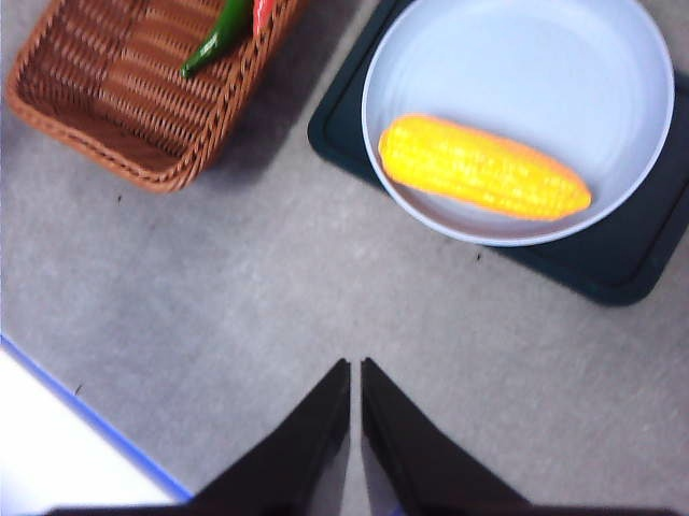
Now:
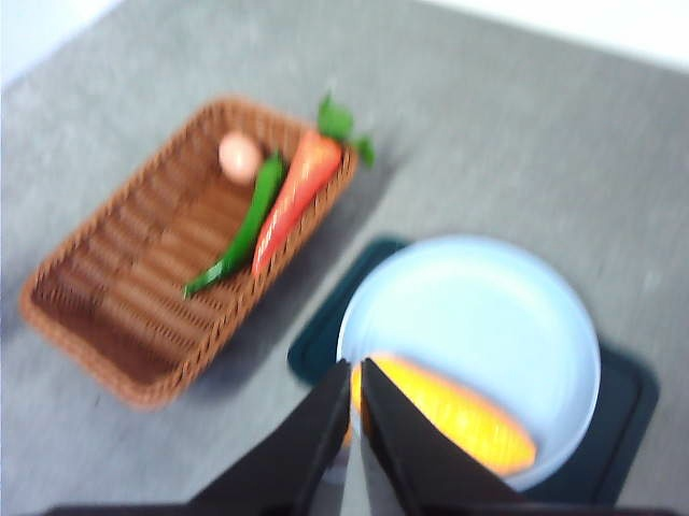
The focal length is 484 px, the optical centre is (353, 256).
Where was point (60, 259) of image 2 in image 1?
[37, 45]
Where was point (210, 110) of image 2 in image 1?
out of view
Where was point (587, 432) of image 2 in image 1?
[650, 176]
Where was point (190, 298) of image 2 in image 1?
[189, 80]
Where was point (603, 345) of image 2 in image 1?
[678, 77]
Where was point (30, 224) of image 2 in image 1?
[6, 23]
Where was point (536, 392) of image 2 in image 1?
[593, 139]
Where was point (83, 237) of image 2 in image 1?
[55, 17]
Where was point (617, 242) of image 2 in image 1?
out of view
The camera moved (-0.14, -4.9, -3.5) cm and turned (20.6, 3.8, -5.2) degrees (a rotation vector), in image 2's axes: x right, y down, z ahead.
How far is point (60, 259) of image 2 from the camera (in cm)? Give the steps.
Same point in image 1: (37, 45)
Lens distortion: small
With the camera's turn undone = (37, 45) rotated by (-20.6, -3.8, 5.2) degrees = (34, 199)
Parallax in y = 199 - 259 = -60 px
Pixels from centre = 199 - 256 = -57 px
Depth = (focal length × move down - pixels from centre × move ahead) / parallax = (484 × (-4.9) - (-57) × (-3.5)) / (-60) = (-2371.6 - 199.5) / (-60) = -2571.1 / (-60) = 42.9 cm
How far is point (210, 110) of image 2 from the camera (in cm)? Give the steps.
Same point in image 1: out of view, so can't triangulate
Estimated depth ≈ 51.4 cm
